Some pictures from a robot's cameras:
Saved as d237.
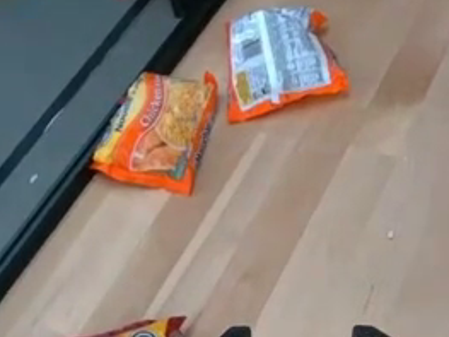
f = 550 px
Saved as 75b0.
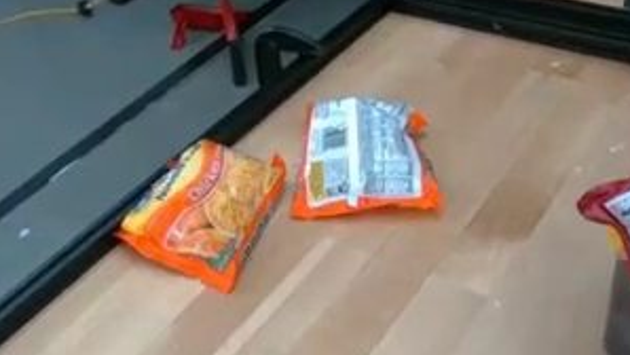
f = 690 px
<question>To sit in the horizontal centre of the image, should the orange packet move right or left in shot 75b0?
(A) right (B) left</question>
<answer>(A)</answer>
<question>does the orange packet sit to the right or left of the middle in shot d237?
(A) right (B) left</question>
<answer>(B)</answer>
